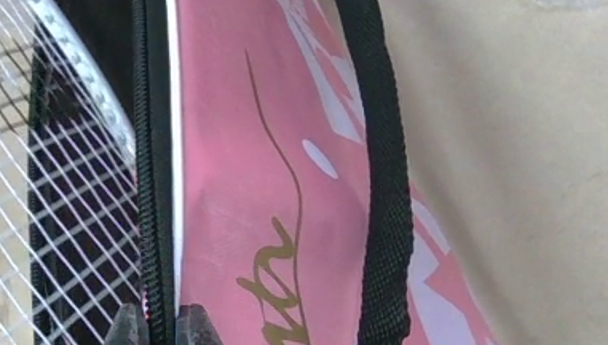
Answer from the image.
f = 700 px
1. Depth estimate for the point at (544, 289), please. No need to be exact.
355 millimetres
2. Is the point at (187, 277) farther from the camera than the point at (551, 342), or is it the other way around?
the point at (551, 342)
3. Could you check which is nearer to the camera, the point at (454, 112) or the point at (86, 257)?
the point at (86, 257)
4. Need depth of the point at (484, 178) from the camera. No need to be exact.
379 millimetres
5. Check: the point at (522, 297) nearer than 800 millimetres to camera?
yes
